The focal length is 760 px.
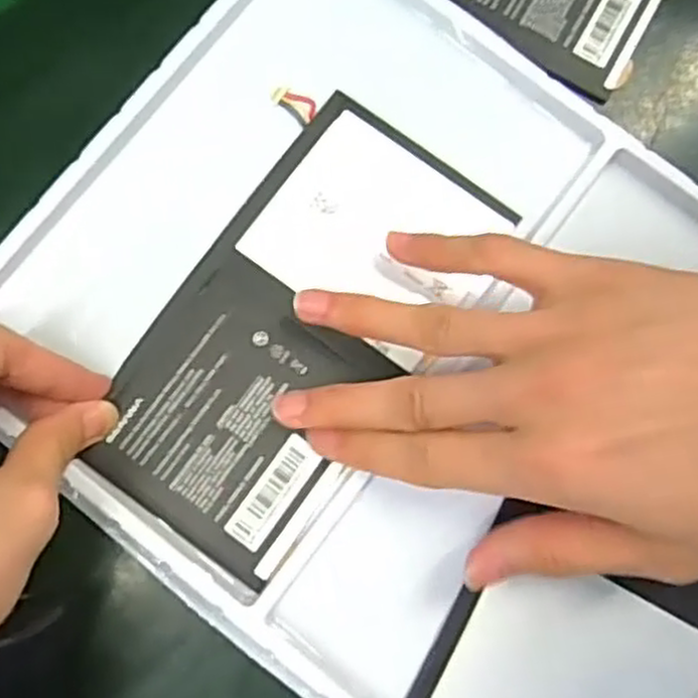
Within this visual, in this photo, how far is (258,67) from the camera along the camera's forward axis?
299 mm

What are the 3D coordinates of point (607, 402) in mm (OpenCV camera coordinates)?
(72, 14, 215)

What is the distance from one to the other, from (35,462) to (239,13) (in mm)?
186

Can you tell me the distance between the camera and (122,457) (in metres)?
0.284

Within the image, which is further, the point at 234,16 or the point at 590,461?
the point at 234,16

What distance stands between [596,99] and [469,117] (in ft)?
0.180

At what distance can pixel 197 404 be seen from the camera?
288mm

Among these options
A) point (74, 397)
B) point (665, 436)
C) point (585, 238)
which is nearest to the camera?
point (665, 436)

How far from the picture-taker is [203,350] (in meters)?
0.291

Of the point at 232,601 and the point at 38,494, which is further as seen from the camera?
the point at 232,601

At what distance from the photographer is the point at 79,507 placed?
0.280 meters

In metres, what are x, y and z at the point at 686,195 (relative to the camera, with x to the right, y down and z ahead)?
(0.133, -0.061, 0.297)

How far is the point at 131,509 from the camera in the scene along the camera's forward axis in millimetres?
278

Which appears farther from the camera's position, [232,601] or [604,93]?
[604,93]

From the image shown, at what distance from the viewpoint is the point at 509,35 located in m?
0.310

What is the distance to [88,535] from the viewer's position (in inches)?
11.23

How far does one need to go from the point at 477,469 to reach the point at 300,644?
0.096 meters

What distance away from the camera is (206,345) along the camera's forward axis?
0.291 metres

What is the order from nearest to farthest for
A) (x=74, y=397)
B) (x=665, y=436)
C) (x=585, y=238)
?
1. (x=665, y=436)
2. (x=74, y=397)
3. (x=585, y=238)

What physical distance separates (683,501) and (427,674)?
4.74 inches

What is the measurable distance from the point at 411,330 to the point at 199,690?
5.96 inches

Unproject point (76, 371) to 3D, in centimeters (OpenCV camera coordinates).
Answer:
(-9.7, 0.7, 27.1)

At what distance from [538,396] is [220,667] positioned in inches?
6.11
